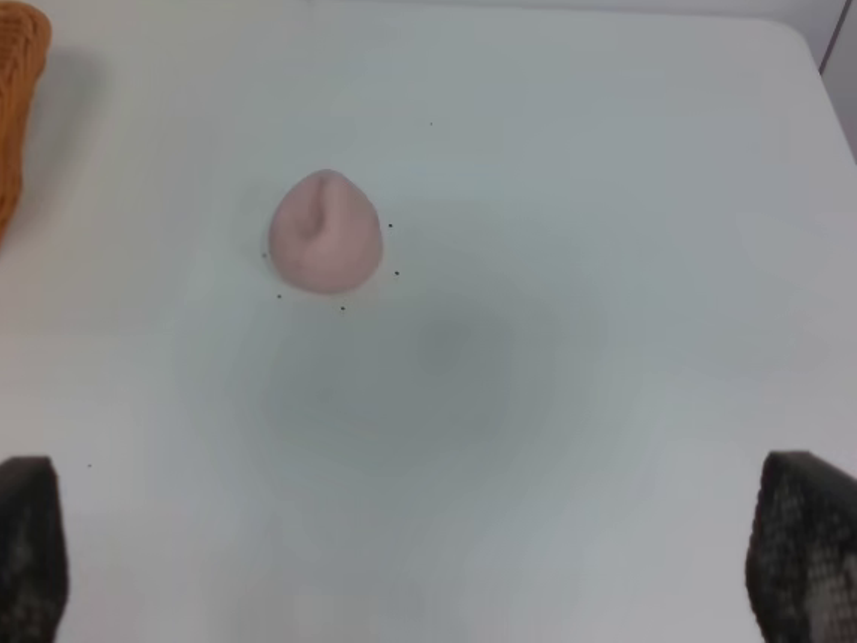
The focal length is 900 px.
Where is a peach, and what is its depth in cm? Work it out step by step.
Position in the image: (326, 232)
Edges: (283, 280), (365, 197)
Span in pixels = √((365 - 283)² + (280 - 197)²) = 117 px
Real span ≈ 6.2 cm
Distance = focal length × real span / span in pixels = 900 × 6.2 / 117 = 47.7 cm
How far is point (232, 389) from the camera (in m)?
0.437
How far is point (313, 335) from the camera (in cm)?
45.9
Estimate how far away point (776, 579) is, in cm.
11.2
